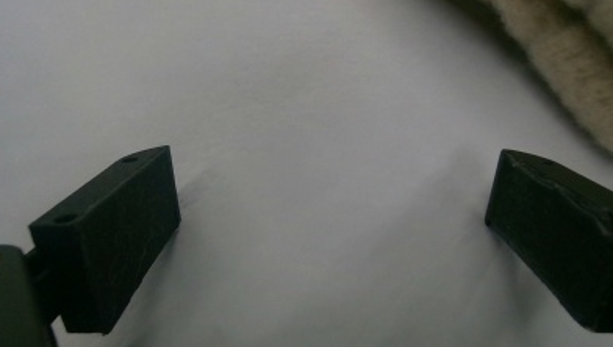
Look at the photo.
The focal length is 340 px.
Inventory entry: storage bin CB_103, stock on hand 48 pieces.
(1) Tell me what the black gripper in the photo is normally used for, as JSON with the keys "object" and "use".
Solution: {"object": "black gripper", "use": "grasping and holding objects"}
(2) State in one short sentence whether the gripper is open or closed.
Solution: The gripper is open.
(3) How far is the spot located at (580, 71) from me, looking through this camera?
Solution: Around 4.2 in
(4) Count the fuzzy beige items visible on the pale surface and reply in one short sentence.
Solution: There is one fuzzy beige item visible.
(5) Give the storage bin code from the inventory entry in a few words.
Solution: Bin CB_103
